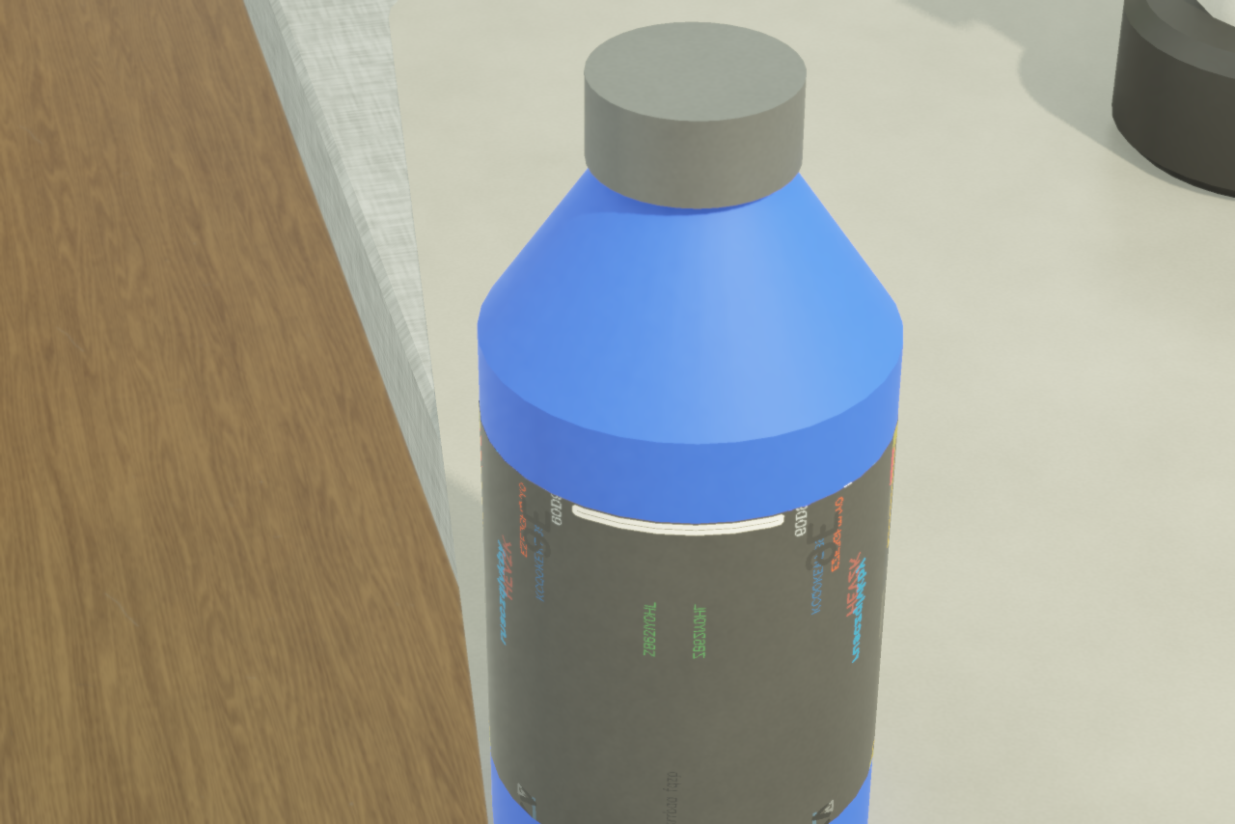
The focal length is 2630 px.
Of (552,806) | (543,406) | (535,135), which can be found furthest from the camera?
(535,135)

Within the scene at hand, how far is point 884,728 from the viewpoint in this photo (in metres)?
0.443

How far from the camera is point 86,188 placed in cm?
251.3

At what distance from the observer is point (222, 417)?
7.178ft

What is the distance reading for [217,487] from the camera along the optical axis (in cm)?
210.4

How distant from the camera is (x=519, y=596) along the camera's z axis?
38.1 centimetres

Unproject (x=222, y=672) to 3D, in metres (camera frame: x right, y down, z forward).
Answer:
(-0.287, 0.189, 1.911)

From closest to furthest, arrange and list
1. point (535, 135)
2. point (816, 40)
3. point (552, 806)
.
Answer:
point (552, 806)
point (535, 135)
point (816, 40)

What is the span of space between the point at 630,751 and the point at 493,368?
6.1cm

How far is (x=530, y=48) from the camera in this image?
0.660 m

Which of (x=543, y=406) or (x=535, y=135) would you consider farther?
(x=535, y=135)

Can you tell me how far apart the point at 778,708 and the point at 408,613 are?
63.08 inches

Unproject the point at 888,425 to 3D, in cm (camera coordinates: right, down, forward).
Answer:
(3.8, 0.2, 37.2)

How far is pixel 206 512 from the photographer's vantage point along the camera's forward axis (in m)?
2.075

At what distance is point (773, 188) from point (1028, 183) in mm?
261

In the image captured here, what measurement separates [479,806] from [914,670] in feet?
4.471

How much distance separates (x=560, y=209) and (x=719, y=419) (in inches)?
1.57

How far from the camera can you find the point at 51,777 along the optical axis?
5.959 feet

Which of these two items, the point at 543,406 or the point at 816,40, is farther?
the point at 816,40

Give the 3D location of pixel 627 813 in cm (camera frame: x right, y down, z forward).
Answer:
(0.2, 5.9, 39.0)

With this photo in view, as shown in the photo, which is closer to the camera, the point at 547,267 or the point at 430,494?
the point at 547,267

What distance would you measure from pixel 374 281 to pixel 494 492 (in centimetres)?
20.2

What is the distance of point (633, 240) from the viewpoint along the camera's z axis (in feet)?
1.160
